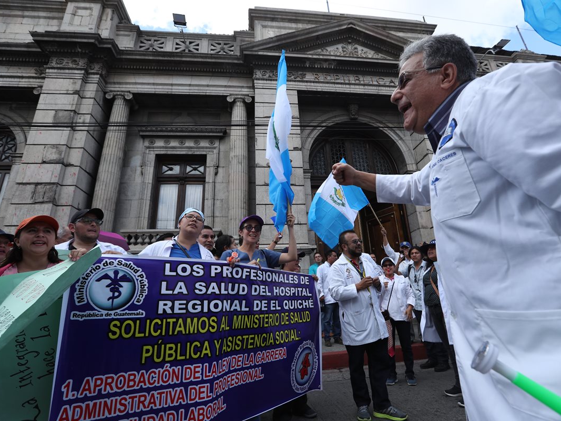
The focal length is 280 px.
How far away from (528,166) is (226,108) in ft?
35.2

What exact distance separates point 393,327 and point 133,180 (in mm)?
8793

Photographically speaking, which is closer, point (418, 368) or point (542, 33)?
point (542, 33)

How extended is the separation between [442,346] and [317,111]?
8.66 metres

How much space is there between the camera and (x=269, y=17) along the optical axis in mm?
11050

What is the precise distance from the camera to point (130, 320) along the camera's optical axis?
204 centimetres

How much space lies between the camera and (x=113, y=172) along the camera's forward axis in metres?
8.71

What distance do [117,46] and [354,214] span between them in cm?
994

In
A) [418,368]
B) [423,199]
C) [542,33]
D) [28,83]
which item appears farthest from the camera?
[28,83]

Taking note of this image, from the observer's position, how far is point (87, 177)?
8685mm

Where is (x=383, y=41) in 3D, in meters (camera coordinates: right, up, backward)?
(3.95, 6.47, -10.78)

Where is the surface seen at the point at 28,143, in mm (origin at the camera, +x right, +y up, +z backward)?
(-7263, 1923, -8265)

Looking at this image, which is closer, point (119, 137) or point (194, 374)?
point (194, 374)

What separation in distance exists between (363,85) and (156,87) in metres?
7.43

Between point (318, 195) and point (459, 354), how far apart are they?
146 inches

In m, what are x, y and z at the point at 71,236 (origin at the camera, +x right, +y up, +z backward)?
(-4.14, -0.50, -5.67)

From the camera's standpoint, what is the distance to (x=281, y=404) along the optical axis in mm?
2768

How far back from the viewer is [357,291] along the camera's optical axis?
12.3ft

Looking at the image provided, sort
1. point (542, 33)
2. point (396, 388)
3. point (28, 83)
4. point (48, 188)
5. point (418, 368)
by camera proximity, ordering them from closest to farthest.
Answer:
point (542, 33), point (396, 388), point (418, 368), point (48, 188), point (28, 83)

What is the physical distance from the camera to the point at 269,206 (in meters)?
8.51

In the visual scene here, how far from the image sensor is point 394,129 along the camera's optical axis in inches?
432

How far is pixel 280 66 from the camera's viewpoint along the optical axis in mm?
4484

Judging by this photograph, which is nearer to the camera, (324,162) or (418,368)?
(418,368)
